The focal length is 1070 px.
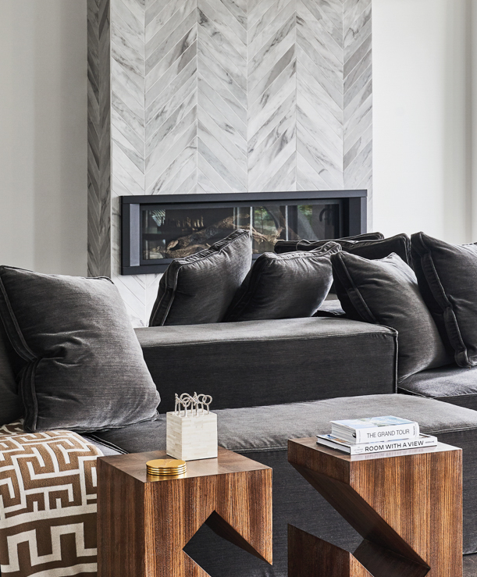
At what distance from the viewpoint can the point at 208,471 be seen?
91.3 inches

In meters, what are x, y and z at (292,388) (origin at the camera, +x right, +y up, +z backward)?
(0.17, -0.32, -3.42)

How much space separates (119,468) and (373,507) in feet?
1.88

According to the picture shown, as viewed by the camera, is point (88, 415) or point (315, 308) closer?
point (88, 415)

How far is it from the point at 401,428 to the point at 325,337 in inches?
39.8

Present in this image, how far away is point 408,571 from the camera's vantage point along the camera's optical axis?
2509 mm

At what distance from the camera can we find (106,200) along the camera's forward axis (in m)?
6.51

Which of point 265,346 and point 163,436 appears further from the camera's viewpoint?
point 265,346

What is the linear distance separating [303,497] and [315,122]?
4.51m

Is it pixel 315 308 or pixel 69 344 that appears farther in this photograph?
pixel 315 308

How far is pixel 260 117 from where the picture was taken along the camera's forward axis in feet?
22.6

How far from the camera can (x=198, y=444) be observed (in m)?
2.41

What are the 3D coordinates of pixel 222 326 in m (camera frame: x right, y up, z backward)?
(-0.05, -0.13, -3.51)

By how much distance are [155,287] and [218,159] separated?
906 millimetres

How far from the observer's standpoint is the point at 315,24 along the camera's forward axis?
6981 millimetres

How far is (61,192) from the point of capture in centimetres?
667

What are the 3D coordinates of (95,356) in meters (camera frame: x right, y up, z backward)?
(-0.39, -0.18, -2.89)

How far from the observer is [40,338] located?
288 centimetres

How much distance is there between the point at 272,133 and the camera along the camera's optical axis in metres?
6.93

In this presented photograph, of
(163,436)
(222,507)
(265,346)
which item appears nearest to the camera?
(222,507)

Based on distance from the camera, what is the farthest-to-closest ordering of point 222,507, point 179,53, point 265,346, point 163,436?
point 179,53 → point 265,346 → point 163,436 → point 222,507

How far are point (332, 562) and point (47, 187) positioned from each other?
4.59 metres

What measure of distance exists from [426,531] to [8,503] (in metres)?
0.98
